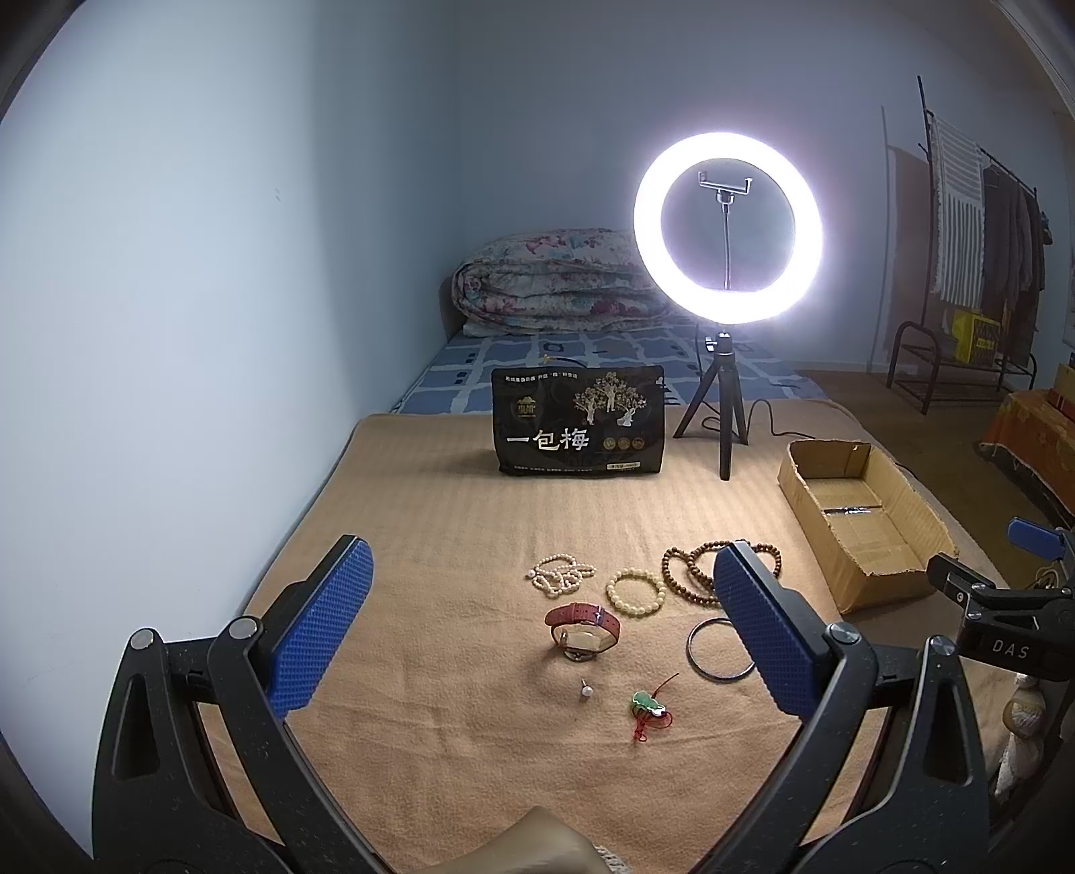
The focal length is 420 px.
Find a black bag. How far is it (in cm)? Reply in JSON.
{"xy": [580, 420], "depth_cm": 56.3}
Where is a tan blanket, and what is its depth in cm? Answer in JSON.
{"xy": [445, 721], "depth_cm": 26.9}
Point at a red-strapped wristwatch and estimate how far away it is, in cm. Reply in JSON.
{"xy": [588, 620], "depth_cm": 30.4}
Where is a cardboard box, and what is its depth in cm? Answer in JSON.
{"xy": [871, 532], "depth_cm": 39.3}
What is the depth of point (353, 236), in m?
0.663
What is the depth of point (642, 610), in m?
0.359
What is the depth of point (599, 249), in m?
1.177
